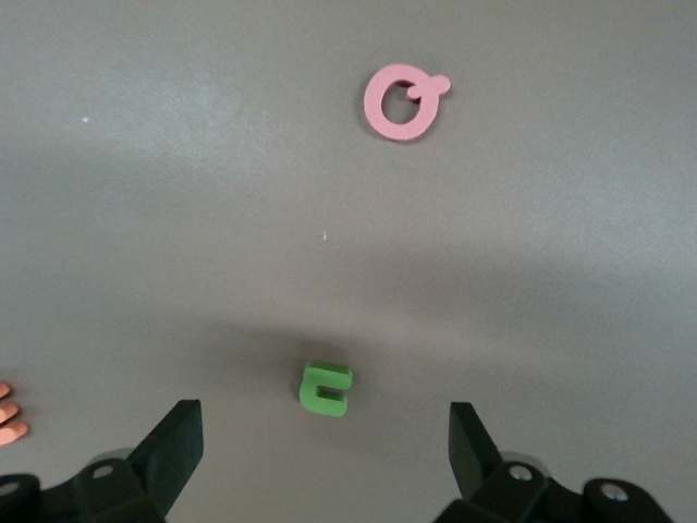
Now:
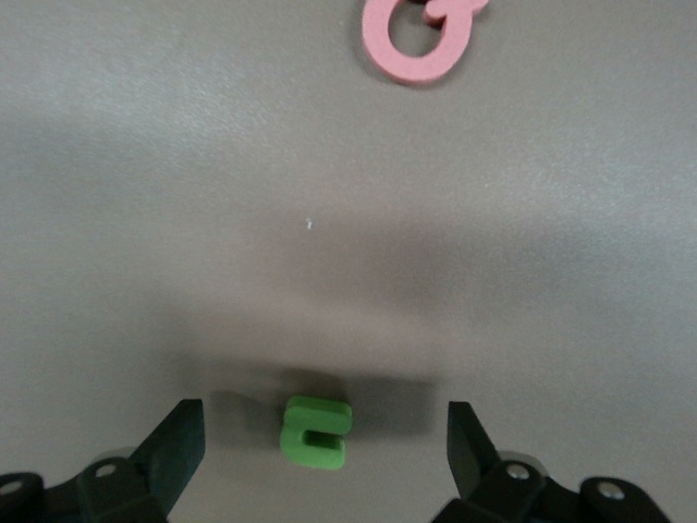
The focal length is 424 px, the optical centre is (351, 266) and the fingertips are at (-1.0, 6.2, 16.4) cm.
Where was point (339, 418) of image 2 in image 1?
[343, 377]
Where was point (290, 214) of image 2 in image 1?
[310, 228]
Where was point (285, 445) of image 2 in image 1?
[302, 396]
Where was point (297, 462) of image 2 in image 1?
[311, 409]
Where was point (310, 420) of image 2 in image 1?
[321, 377]
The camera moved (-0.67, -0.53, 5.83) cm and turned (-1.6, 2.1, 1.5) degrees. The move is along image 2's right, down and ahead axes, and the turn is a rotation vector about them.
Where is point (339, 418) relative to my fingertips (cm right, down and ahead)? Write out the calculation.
Same point in image 1: (343, 377)
Lens distortion: small
With the camera's turn undone = (343, 377) rotated by (1.6, -2.1, -1.5) degrees = (330, 365)
Disparity in y = 365 - 418 = -53 px
Pixels from centre = 365 - 266 = 99 px
Depth = (focal length * move down - pixels from centre * move ahead) / disparity = (424 * (-0.53) - 99 * 5.83) / (-53) = (-224.72 - 577.17) / (-53) = -801.89 / (-53) = 15.1 cm
Right of the camera = (x - centre x) * depth / focal length = (339 - 351) * 15.1 / 424 = -0.4 cm
Down from the camera = (y - centre y) * depth / focal length = (418 - 266) * 15.1 / 424 = 5.4 cm
From the fingertips = (right, down, depth) - fingertips = (-0.4, 5.4, 15.1) - (-1.0, 6.2, 16.4) = (0.6, -0.8, -1.3) cm
Between the fingers? yes
